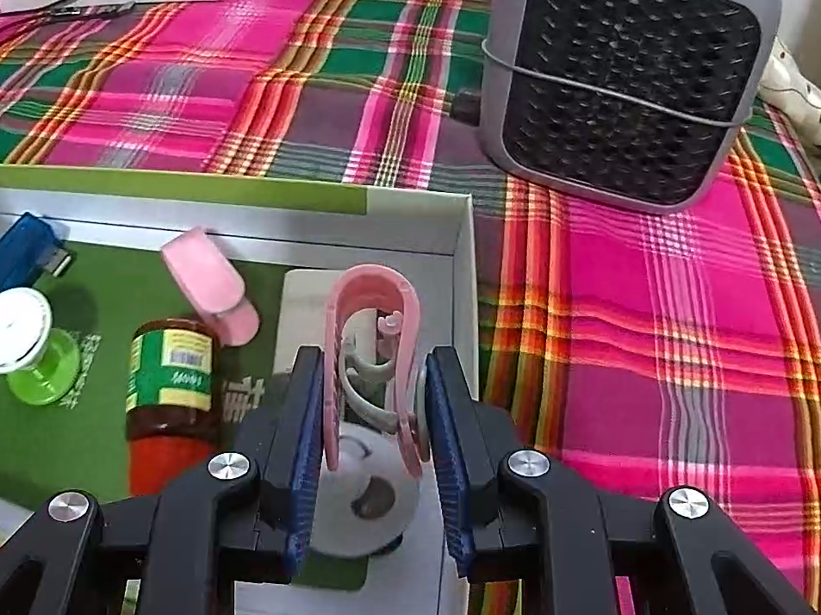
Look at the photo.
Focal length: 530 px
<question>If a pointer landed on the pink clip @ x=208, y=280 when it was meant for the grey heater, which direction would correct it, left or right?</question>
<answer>right</answer>
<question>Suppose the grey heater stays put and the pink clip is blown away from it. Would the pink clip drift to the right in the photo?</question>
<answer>no</answer>
